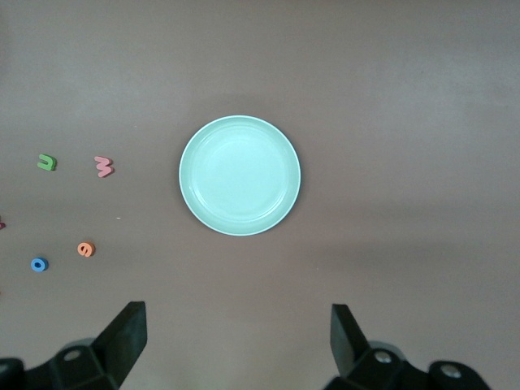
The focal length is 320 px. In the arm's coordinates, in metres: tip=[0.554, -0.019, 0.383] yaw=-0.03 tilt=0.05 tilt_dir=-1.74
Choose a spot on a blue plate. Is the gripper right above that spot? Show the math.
Blue plate: at (239, 171)
Where the gripper would land: (255, 195)
Offset right in the picture ≈ -0.026 m
Offset up in the picture ≈ 0.041 m
Picture right, in the arm's axes = (cos(yaw), sin(yaw)) = (cos(-0.03), sin(-0.03)) = (1.000, -0.030)
Picture up, in the arm's axes = (-sin(yaw), cos(yaw)) = (0.030, 1.000)
Move = offset right * picture right + offset up * picture up = -0.026 * (1.000, -0.030) + 0.041 * (0.030, 1.000) = (-0.025, 0.042) m
Target = tip + move = (0.554, -0.019) + (-0.025, 0.042) = (0.529, 0.023) m
Distance to move = sqrt((-0.025)^2 + 0.042^2) = 0.049 m
Lined up (within 0.02 m)? 0.049 >= 0.02, so no
